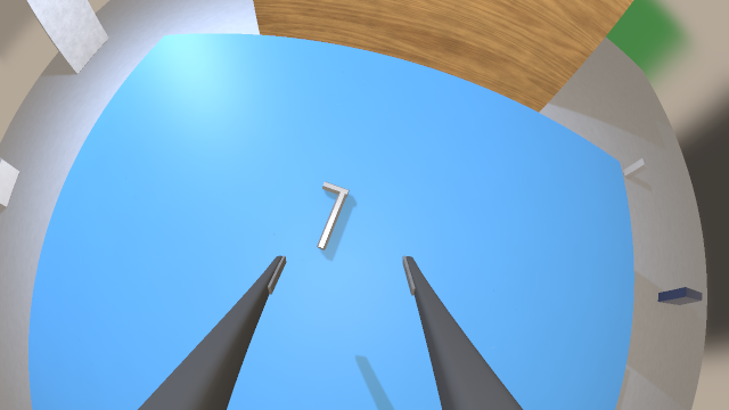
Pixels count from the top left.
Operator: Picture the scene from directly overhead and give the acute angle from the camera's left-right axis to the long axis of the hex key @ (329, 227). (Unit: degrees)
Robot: 71 degrees
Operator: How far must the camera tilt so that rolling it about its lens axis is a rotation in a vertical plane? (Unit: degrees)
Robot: 69 degrees
